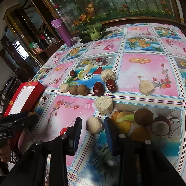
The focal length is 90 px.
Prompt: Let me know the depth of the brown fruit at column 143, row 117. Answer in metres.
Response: 0.091 metres

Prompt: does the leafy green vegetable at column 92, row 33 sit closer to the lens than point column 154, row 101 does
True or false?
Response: false

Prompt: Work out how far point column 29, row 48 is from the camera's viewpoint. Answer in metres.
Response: 1.513 metres

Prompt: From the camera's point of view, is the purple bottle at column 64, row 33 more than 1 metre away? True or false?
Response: false

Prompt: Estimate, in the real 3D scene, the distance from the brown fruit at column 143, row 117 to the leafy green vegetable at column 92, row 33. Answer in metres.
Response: 0.396 metres

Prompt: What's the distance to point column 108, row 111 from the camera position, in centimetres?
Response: 12.4 centimetres

